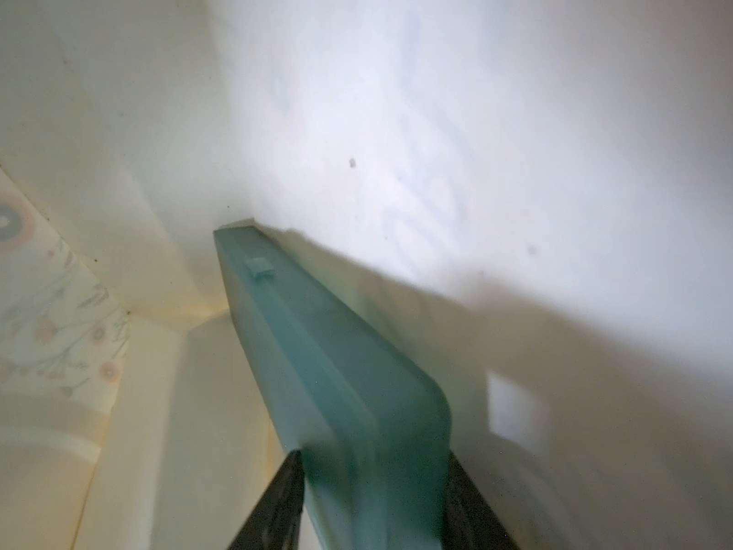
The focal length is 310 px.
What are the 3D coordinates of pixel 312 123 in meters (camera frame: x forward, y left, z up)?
(0.084, 0.015, 0.038)

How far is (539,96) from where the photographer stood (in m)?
0.04

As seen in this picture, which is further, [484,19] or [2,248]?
[2,248]

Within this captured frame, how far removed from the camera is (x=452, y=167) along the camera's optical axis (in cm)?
5.5

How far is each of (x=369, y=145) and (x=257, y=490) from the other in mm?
185

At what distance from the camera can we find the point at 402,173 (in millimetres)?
64

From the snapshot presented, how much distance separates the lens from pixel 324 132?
0.267ft

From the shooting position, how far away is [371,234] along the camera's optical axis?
0.274 ft

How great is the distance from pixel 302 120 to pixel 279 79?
1.4 centimetres

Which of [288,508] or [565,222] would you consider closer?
[565,222]

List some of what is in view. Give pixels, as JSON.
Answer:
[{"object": "dark green pencil case", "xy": [323, 356]}]

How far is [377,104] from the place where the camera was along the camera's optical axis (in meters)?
0.06

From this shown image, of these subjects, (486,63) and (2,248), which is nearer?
(486,63)

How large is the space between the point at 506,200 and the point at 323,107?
0.05 meters

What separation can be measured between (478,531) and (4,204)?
25.9 centimetres

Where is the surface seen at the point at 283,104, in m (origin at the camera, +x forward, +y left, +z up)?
(0.093, 0.025, 0.047)

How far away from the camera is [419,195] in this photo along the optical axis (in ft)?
0.21

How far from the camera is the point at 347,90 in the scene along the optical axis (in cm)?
6.7
